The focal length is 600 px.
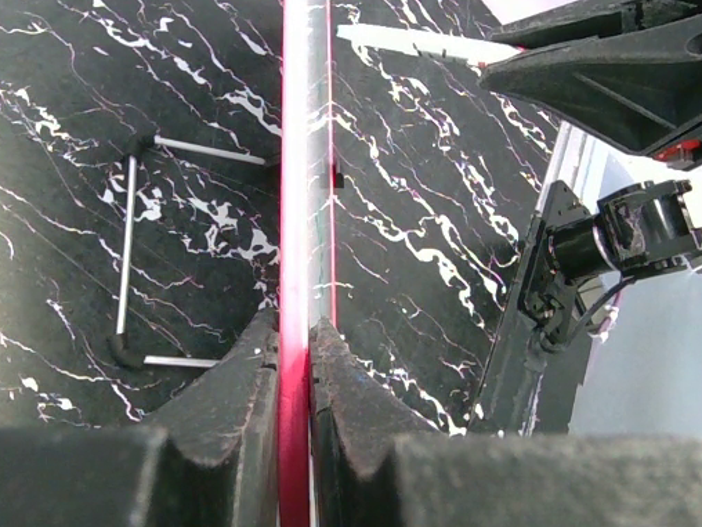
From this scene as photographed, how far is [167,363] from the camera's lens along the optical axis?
1.196 feet

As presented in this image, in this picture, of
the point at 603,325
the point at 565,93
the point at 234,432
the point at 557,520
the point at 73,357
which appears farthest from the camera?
the point at 603,325

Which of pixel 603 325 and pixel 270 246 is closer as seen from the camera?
pixel 270 246

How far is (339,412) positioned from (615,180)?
0.831 meters

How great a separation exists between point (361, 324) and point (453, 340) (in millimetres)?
106

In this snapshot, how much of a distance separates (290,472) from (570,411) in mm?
564

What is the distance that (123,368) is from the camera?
0.347 m

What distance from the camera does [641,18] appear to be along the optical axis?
0.239 m

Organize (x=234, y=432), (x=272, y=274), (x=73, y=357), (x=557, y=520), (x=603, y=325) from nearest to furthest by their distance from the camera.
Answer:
(x=557, y=520) → (x=234, y=432) → (x=73, y=357) → (x=272, y=274) → (x=603, y=325)

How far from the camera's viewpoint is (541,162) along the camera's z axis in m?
0.718

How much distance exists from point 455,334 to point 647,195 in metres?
0.219

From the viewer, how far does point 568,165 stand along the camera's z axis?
29.60 inches

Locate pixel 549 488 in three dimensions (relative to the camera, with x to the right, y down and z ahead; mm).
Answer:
(10, 12, 32)

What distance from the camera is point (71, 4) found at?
387 mm

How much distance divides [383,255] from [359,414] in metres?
0.433

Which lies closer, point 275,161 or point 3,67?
point 3,67

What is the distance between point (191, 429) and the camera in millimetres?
74

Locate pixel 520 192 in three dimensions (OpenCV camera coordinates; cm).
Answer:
(18.6, -7.8, 67.4)

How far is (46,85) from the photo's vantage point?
0.362 meters

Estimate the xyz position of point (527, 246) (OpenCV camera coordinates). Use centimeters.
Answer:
(18.4, -1.8, 64.4)

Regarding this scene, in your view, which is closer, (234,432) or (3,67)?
(234,432)

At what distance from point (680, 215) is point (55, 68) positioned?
525 mm

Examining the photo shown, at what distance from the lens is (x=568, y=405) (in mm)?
616
